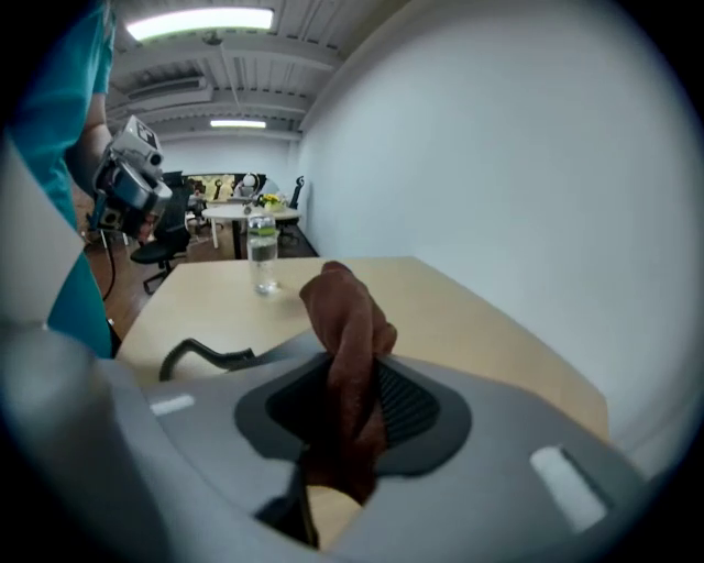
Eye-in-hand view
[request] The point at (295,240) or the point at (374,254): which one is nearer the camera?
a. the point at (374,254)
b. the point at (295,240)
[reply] a
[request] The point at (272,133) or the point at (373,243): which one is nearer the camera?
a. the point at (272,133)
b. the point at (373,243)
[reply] b
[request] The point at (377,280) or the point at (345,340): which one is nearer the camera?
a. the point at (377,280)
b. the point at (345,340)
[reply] b
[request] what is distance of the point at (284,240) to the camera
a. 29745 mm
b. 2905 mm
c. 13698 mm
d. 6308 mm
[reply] b
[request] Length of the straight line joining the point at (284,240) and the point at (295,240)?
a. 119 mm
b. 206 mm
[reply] b
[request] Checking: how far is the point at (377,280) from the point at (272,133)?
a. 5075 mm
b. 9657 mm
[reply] a
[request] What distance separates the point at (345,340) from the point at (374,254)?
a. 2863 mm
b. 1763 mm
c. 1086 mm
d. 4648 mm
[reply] c
